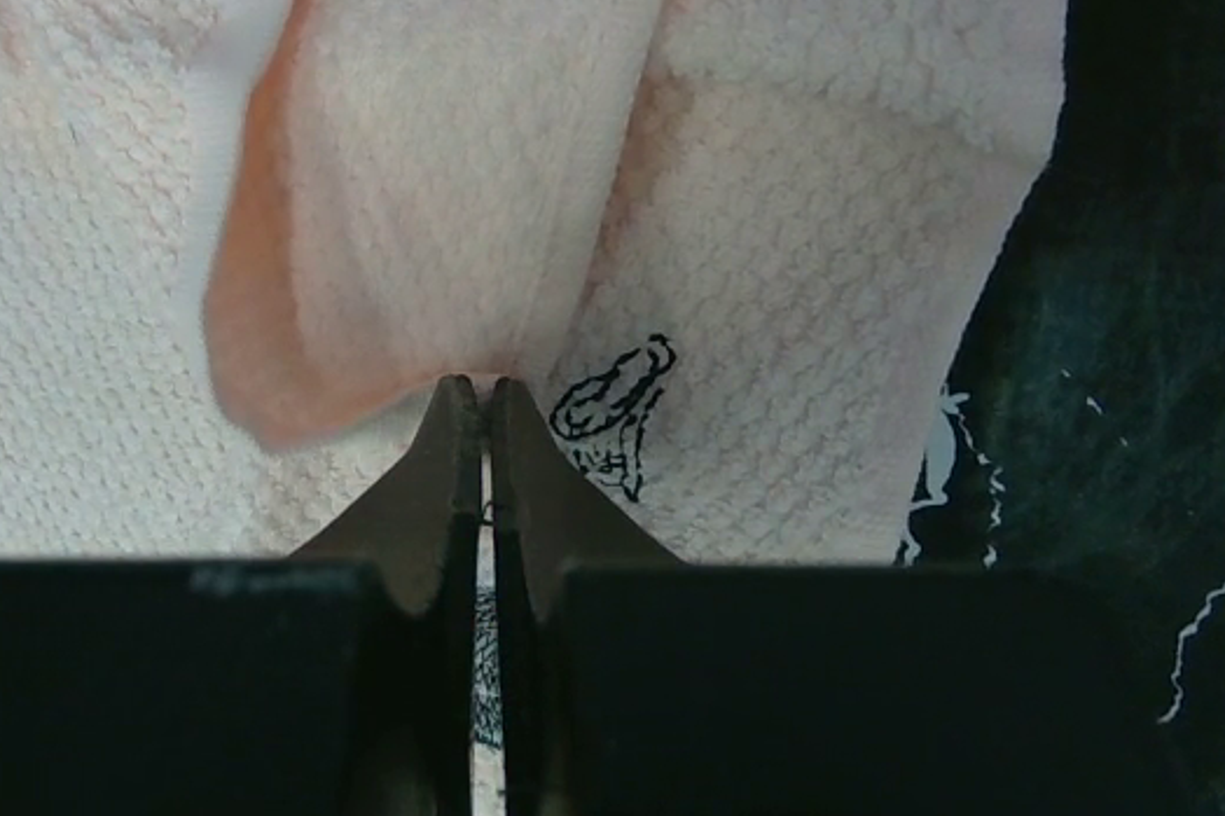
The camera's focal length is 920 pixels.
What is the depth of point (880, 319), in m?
0.13
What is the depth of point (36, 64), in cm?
16.4
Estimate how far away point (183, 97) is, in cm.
15.5
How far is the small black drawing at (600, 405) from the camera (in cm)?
14.5
